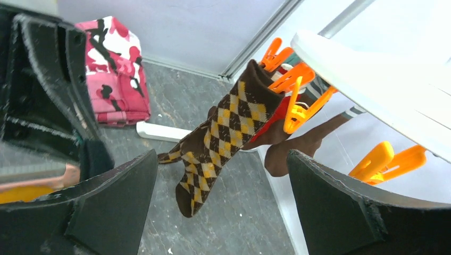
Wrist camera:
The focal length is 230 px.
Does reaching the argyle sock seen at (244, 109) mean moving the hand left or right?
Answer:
right
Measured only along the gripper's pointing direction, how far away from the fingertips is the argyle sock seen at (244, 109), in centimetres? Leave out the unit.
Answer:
12.6
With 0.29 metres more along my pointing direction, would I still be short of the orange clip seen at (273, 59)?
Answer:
no
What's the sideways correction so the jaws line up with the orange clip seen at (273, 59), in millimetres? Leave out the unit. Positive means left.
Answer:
-66
